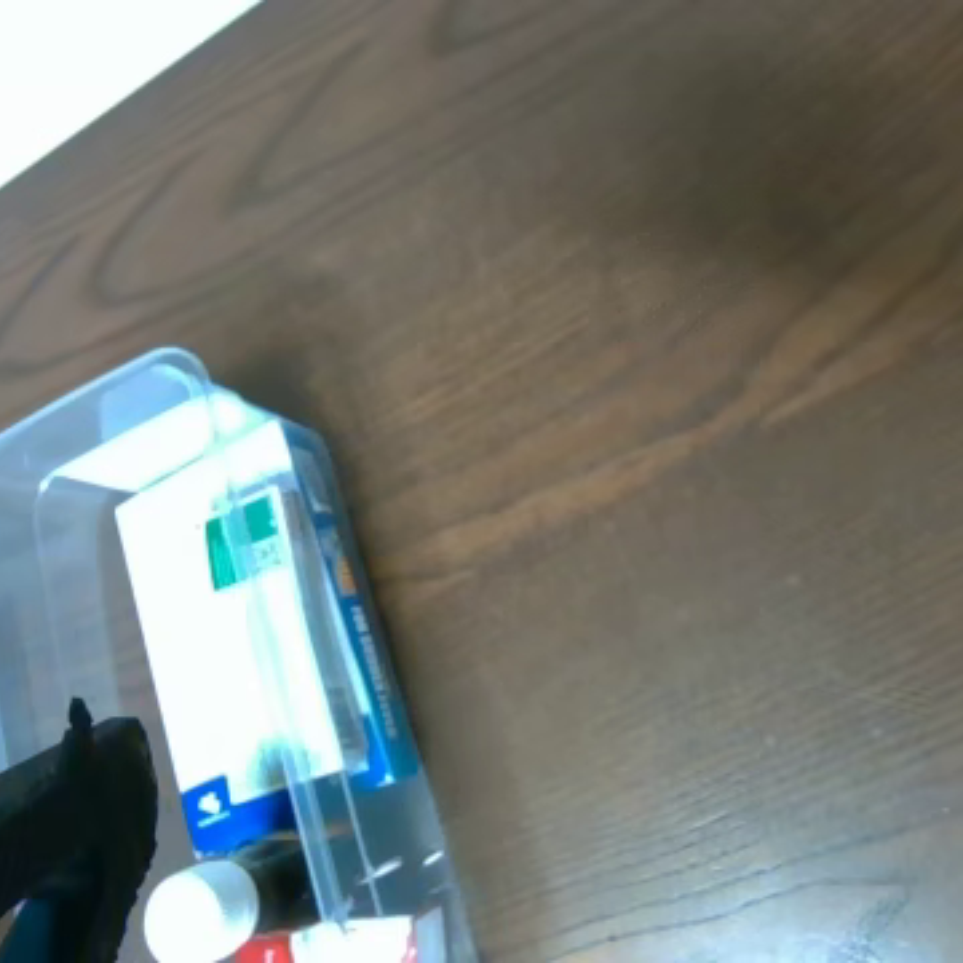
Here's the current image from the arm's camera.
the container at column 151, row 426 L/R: Left.
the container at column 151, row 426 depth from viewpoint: 14.6 inches.
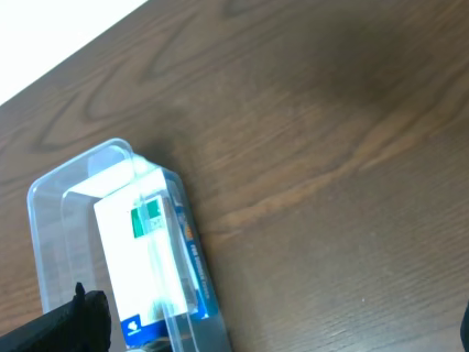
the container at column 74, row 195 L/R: Left.
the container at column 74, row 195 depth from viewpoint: 15.3 inches.
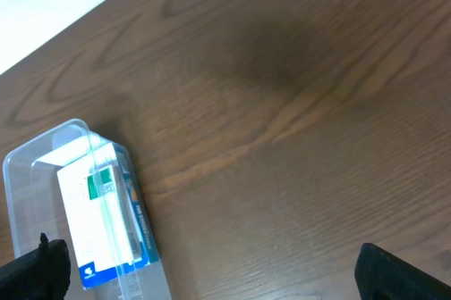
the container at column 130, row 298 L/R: Left.
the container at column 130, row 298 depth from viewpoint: 15.1 inches.
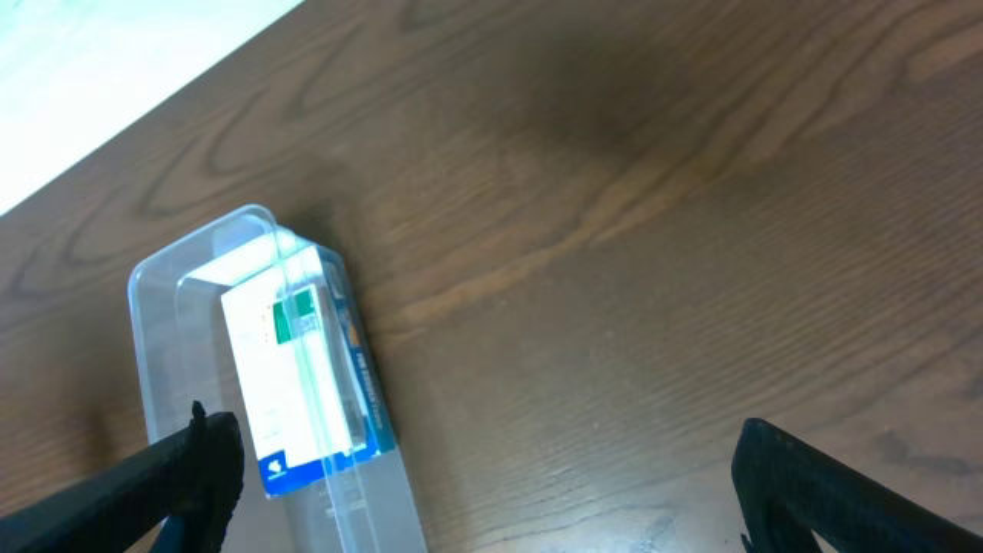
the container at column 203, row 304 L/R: Left.
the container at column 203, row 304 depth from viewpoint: 16.1 inches.
